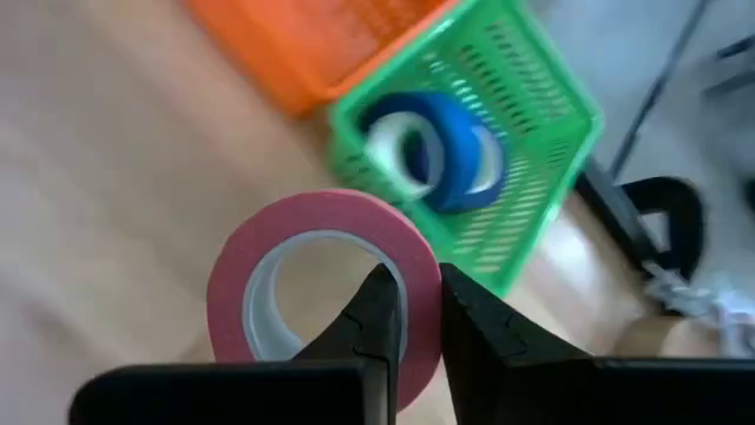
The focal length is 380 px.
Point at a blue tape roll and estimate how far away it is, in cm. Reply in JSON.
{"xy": [437, 106], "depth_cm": 19.9}
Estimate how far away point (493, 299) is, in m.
0.081
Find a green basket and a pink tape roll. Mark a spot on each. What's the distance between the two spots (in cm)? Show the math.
Green basket: pixel (484, 58), depth ≈ 24.7 cm
Pink tape roll: pixel (339, 213), depth ≈ 9.5 cm
Gap across the image ≈ 12.6 cm
Depth gap = 24.7 − 9.5 = 15.2 cm
Straight-line distance = √(gap across the image² + depth gap²) = √(12.6² + 15.2²) = 19.7 cm
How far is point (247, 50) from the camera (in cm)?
17.8
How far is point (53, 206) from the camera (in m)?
0.149
